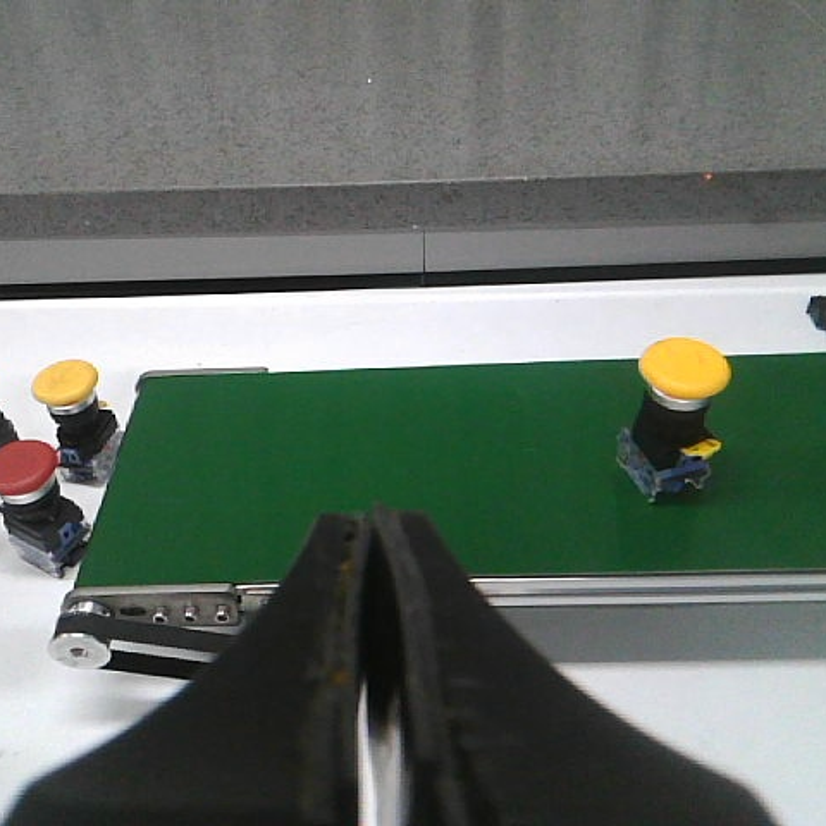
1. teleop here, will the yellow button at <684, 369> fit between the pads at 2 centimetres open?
no
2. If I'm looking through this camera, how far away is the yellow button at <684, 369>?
0.379 metres
